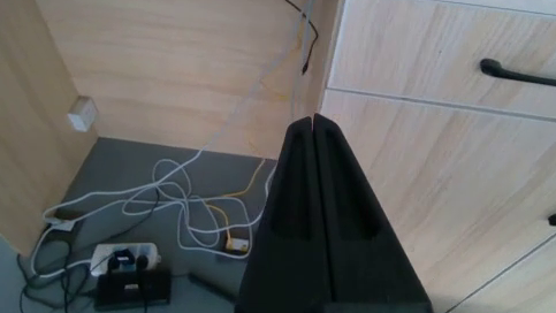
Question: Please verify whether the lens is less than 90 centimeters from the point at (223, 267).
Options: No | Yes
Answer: No

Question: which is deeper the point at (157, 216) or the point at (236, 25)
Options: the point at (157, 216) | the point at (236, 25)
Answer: the point at (157, 216)

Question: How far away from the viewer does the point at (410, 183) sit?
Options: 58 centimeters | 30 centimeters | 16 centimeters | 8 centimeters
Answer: 58 centimeters

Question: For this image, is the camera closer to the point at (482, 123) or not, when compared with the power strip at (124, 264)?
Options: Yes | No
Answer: Yes

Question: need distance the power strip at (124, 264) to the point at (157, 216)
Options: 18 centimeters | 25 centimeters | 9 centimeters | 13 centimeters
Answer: 18 centimeters

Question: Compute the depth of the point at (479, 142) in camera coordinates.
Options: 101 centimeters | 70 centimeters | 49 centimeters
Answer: 49 centimeters

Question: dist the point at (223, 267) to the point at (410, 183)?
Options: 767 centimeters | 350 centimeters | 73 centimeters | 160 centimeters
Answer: 73 centimeters

